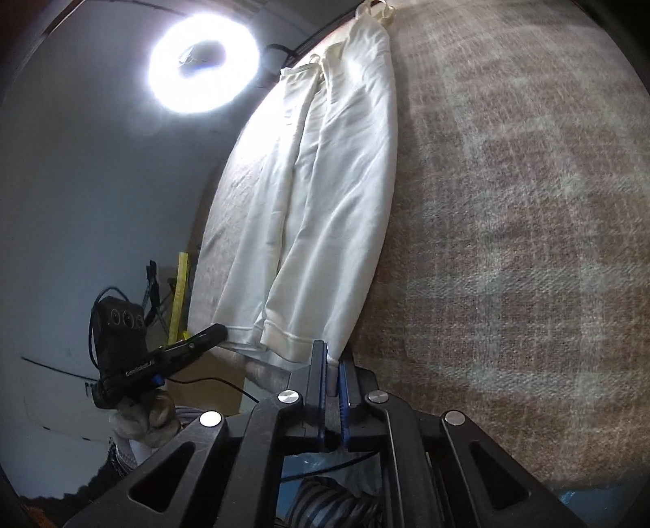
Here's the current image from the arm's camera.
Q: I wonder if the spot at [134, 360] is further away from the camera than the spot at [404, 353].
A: Yes
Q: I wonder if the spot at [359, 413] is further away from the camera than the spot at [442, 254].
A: No
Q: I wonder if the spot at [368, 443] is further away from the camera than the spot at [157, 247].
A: No
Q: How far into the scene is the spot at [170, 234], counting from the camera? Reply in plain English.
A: The spot at [170, 234] appears at a camera distance of 216.3 cm.
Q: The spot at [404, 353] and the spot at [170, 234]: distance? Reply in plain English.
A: The spot at [404, 353] and the spot at [170, 234] sit about 267.6 cm from each other.
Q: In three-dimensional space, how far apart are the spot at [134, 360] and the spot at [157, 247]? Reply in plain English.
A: Taking depth into account, the spot at [134, 360] and the spot at [157, 247] are 251.1 cm apart.
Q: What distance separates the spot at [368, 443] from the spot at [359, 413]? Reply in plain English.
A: distance from the spot at [368, 443] to the spot at [359, 413] is roughly 1.1 cm
